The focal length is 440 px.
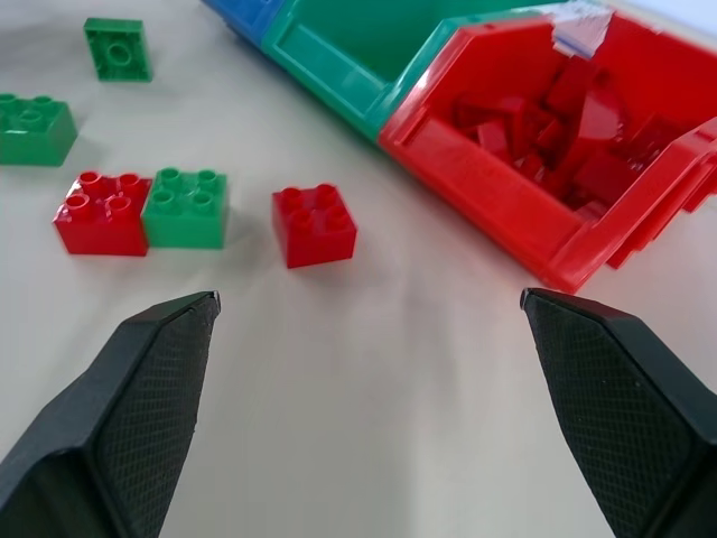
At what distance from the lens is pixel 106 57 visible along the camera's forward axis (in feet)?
0.90

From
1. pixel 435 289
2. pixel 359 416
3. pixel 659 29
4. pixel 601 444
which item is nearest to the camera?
pixel 601 444

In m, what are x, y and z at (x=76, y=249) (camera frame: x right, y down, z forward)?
(-0.117, -0.008, 0.187)

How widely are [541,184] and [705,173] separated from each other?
71 millimetres

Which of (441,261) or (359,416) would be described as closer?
(359,416)

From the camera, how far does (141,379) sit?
6.5cm

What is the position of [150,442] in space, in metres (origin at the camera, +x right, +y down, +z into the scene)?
(-0.031, 0.026, 0.067)

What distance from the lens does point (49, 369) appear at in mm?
154

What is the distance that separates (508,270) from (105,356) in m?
0.18

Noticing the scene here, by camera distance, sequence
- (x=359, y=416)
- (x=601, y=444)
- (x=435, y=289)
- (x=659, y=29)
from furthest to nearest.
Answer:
(x=659, y=29) > (x=435, y=289) > (x=359, y=416) > (x=601, y=444)

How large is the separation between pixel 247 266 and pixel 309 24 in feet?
0.59

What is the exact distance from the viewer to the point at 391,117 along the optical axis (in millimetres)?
229

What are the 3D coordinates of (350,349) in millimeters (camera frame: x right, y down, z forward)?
(-1, 32, 174)

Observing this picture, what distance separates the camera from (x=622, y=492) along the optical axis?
6.8 cm

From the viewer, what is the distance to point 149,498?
66 millimetres

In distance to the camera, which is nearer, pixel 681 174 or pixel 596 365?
pixel 596 365

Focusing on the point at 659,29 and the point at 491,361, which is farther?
the point at 659,29

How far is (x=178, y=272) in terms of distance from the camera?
19.0cm

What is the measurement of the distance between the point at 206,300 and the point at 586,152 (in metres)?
0.23

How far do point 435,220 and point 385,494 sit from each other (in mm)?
137

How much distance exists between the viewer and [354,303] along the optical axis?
0.19 m

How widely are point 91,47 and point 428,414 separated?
28.1 cm

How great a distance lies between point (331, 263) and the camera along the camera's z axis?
20.3 cm
